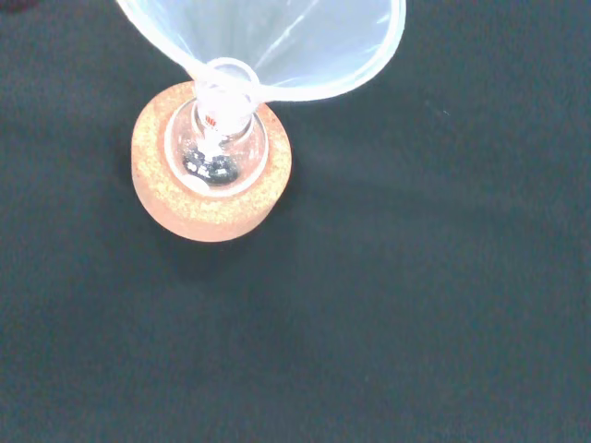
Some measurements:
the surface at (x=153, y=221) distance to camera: 29.0 centimeters
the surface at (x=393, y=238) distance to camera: 32.6 centimeters
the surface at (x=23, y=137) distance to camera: 28.5 centimeters
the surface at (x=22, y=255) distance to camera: 26.8 centimeters
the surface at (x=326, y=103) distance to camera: 34.2 centimeters
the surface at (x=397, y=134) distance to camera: 34.9 centimeters
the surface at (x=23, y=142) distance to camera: 28.4 centimeters
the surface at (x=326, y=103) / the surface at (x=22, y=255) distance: 18.6 centimeters
